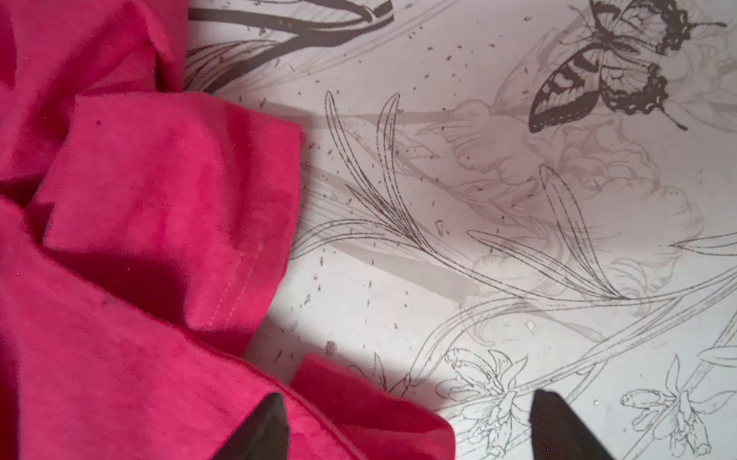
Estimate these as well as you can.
Q: Give the 3D distance separating the surface at x=131, y=207 and the surface at x=392, y=40.
[A] 23.9cm
[B] 12.2cm
A: [B] 12.2cm
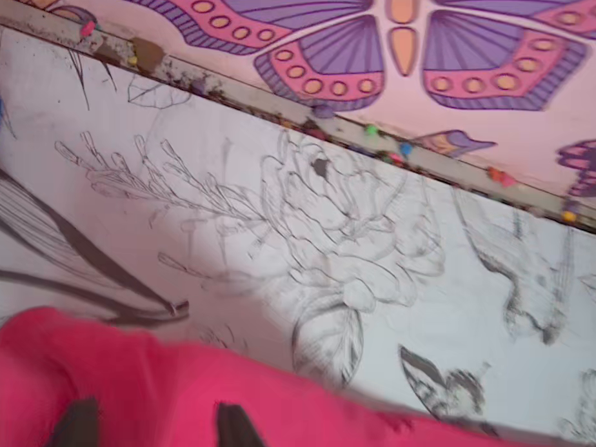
Q: Give the 3D distance separating the surface at x=297, y=118 and the surface at x=86, y=293.
[A] 5.5cm
[B] 10.1cm
[C] 18.7cm
A: [C] 18.7cm
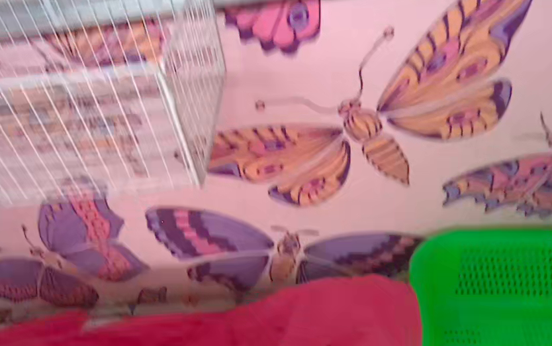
Q: Give the 3D distance separating the surface at x=445, y=0 and the surface at x=46, y=126.
[A] 103.7cm
[B] 39.7cm
[C] 64.1cm
A: [B] 39.7cm
